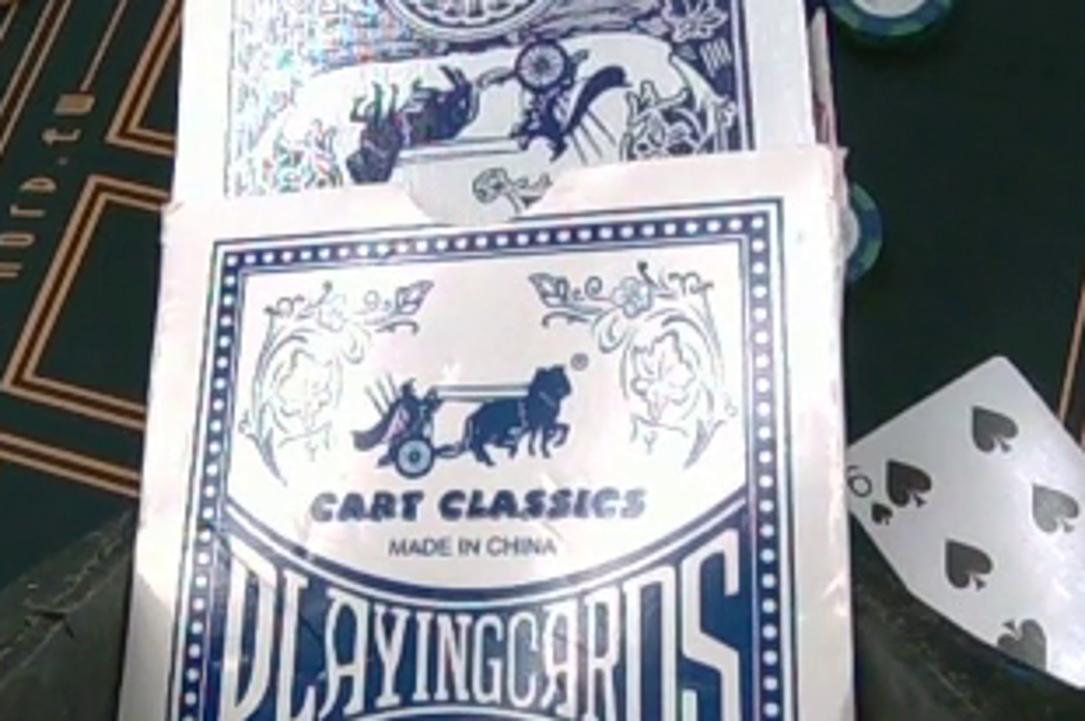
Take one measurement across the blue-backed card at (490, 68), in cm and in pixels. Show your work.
Physical size ≈ 6.4 cm
Edge pixels: (185, 50), (807, 88)
Size in the image = √((807 − 185)² + (88 − 50)²) = 623 px
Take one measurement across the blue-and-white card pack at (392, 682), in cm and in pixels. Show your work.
Physical size ≈ 6.2 cm
Edge pixels: (127, 682), (848, 682)
Size in the image = 848 − 127 = 721 px
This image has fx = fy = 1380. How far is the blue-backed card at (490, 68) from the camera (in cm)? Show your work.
Distance from the camera = focal length × physical size / size in the image = 1380 × 6.4 / 623 = 14.2 cm
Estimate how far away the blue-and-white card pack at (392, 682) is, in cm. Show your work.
Distance from the camera = focal length × physical size / size in the image = 1380 × 6.2 / 721 = 11.9 cm
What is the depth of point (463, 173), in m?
0.131
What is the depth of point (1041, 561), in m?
0.378
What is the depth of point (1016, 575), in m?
0.377
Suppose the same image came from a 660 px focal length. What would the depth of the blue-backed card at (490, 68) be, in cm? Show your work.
Distance from the camera = focal length × physical size / size in the image = 660 × 6.4 / 623 = 6.8 cm
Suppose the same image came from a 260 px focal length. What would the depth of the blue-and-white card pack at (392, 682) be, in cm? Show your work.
Distance from the camera = focal length × physical size / size in the image = 260 × 6.2 / 721 = 2.2 cm
